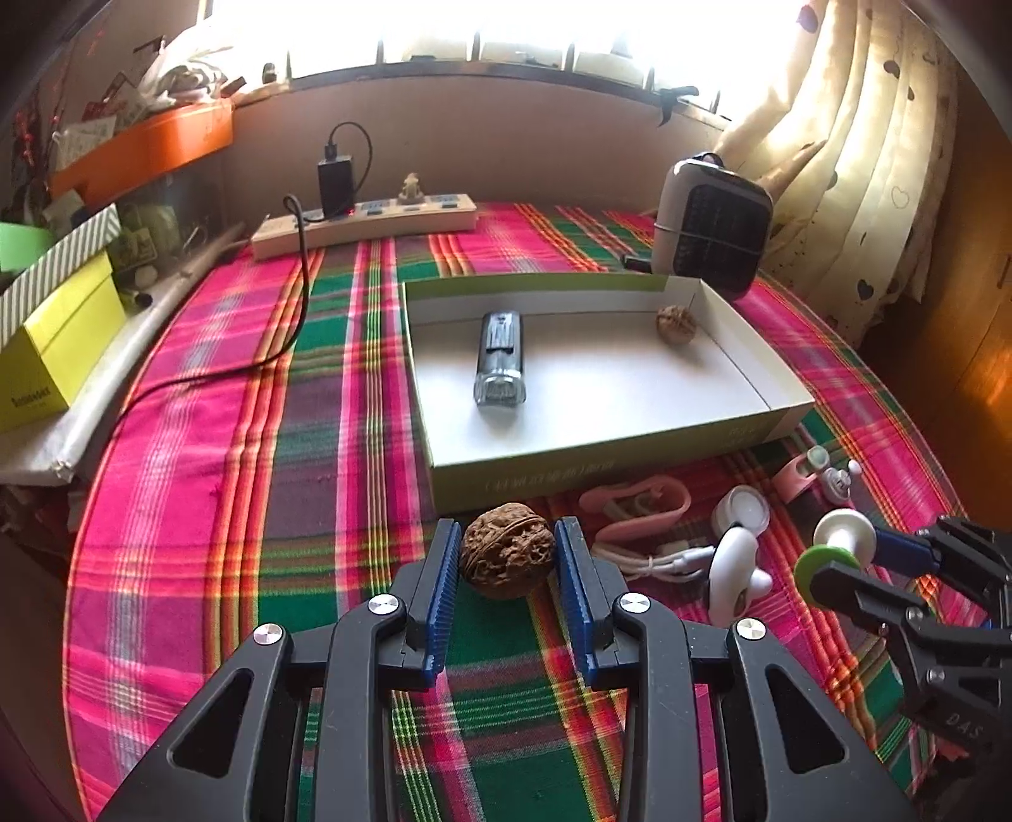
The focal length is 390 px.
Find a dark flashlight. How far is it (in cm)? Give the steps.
Location: (499, 356)
Edges: (477, 360), (523, 360)
Size in pixels = 523 - 477 = 46 px
Physical size: about 2.4 cm
Depth = focal length * physical size / size in pixels = 390 * 2.4 / 46 = 20.3 cm
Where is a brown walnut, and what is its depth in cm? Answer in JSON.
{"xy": [506, 548], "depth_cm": 10.6}
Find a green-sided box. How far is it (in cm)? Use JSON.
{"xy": [606, 470], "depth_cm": 17.4}
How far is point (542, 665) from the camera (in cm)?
12.8
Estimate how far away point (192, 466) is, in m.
0.164
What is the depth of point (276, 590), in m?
0.134
